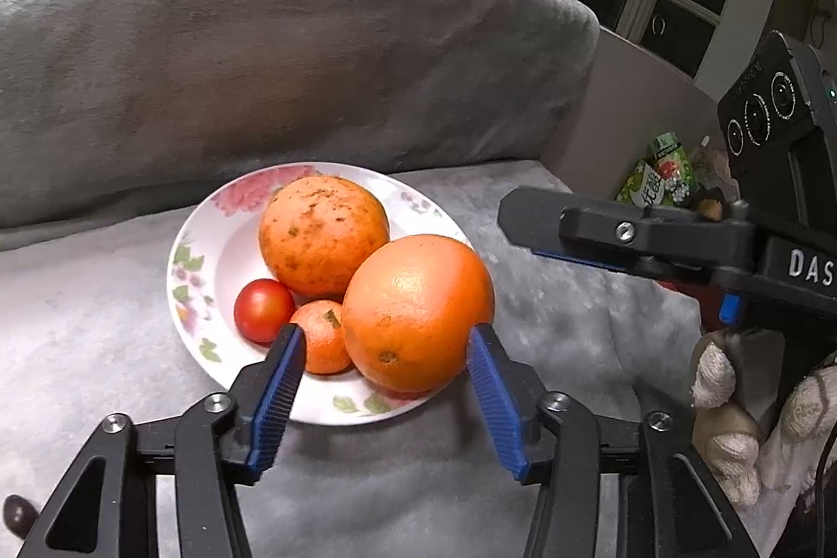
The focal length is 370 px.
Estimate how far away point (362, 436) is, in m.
0.16
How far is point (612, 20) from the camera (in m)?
1.32
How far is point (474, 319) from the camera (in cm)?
13.6
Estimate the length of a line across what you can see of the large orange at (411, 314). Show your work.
Real size ~ 6.6 cm
Opposite edges: (373, 381), (455, 240)
Size in pixels = sqrt((455 - 373)**2 + (381 - 240)**2) = 163 px
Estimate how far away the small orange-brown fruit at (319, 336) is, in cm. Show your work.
Real size ~ 3.5 cm
Opposite edges: (313, 301), (326, 373)
Size in pixels = sqrt((326 - 313)**2 + (373 - 301)**2) = 73 px
Distance = focal length * real size / size in pixels = 370 * 3.5 / 73 = 17.7 cm
